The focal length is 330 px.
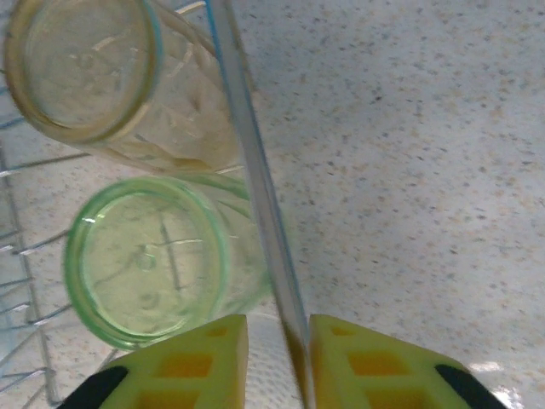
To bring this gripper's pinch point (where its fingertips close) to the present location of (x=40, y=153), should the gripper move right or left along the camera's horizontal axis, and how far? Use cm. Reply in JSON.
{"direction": "left", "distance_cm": 17.2}

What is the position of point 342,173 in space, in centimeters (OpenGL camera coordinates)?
(3.9, 1.9, -18.8)

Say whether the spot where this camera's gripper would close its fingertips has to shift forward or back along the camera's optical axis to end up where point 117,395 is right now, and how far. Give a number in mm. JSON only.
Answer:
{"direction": "back", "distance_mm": 37}

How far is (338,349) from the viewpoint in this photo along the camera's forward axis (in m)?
0.069

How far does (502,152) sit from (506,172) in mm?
11

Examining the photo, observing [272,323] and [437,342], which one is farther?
[272,323]

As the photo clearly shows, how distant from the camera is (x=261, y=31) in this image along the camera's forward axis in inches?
7.76

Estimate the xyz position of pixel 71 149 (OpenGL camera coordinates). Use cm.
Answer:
(-14.4, 4.1, -23.5)

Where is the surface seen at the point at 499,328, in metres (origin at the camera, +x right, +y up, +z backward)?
(0.116, -0.062, -0.170)

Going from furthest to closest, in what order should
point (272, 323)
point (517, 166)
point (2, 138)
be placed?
point (2, 138)
point (272, 323)
point (517, 166)

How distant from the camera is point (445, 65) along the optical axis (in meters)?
0.173

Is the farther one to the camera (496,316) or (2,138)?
(2,138)

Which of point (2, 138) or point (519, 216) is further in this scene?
point (2, 138)

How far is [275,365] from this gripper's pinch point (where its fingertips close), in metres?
0.124

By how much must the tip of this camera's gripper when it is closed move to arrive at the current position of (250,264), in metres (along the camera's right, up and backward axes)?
(-0.015, 0.002, -0.102)

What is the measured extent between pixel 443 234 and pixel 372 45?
109 millimetres

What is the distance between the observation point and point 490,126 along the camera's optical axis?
0.168 m

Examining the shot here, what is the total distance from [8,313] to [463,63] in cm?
35.2

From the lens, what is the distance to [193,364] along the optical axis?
0.229ft

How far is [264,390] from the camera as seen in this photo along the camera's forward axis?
203 mm

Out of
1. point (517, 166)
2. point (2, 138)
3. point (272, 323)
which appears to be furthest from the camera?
point (2, 138)

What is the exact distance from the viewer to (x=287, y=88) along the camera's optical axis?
194 millimetres

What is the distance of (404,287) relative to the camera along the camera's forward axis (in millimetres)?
181

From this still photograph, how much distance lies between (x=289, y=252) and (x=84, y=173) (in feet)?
0.509

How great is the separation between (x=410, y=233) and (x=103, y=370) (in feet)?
0.522

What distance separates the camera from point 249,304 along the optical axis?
0.203 meters

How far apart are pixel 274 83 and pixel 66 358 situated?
0.242 meters
